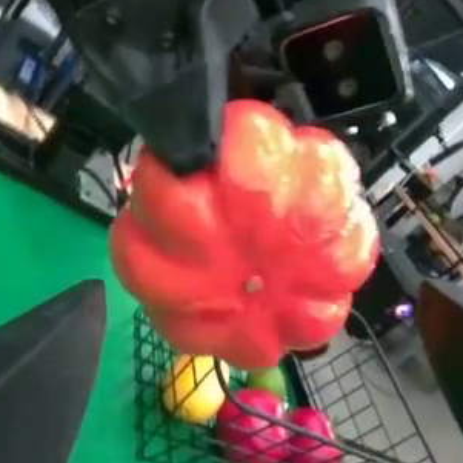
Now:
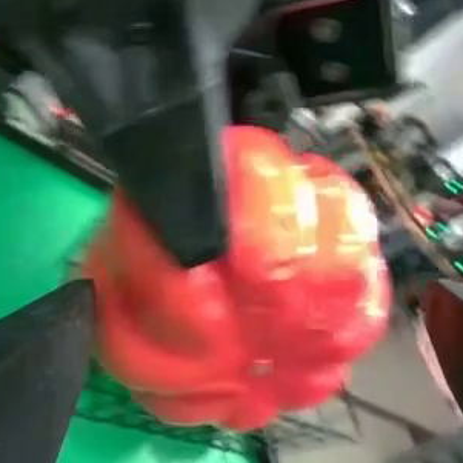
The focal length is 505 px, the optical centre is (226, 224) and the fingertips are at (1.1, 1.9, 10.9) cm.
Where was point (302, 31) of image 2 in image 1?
[313, 56]
